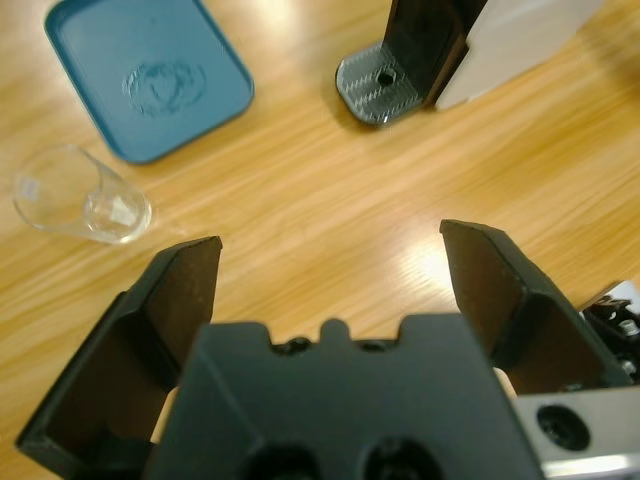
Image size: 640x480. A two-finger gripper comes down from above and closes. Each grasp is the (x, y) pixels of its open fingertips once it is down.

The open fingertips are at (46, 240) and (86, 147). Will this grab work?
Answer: Yes

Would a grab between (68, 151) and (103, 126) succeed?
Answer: No

